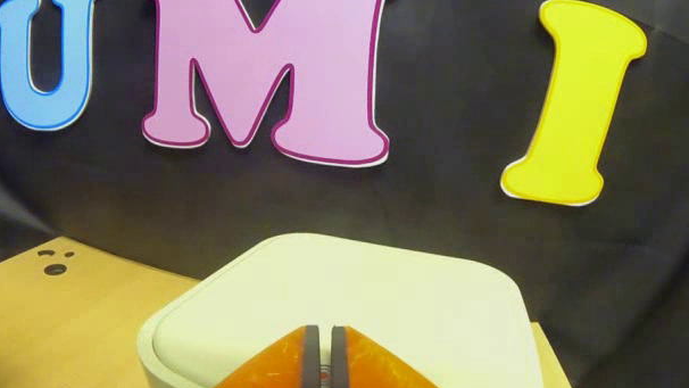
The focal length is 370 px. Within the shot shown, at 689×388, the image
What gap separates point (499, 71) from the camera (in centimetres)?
36.9

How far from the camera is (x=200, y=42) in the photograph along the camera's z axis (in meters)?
0.400

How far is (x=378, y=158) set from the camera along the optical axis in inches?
17.31

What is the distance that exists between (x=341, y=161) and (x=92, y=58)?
42.4 centimetres

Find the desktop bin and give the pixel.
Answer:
(348, 305)

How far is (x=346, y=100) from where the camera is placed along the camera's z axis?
0.412 m

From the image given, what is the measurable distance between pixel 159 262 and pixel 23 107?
0.432 m

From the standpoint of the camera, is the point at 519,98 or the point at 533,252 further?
the point at 533,252

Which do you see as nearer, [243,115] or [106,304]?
[243,115]

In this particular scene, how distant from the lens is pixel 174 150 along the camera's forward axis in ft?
1.573

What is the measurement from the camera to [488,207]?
454mm

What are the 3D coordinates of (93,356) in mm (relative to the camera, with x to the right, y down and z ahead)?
(-360, 279, 387)

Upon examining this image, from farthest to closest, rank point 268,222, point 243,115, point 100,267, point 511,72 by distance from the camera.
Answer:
point 100,267 → point 268,222 → point 243,115 → point 511,72

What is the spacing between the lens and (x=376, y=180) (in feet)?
1.500

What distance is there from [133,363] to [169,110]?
1.360 feet

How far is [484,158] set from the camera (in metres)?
0.423

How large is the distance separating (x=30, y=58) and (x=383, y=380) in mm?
718

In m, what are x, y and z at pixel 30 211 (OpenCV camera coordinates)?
(-0.734, 0.059, 0.616)
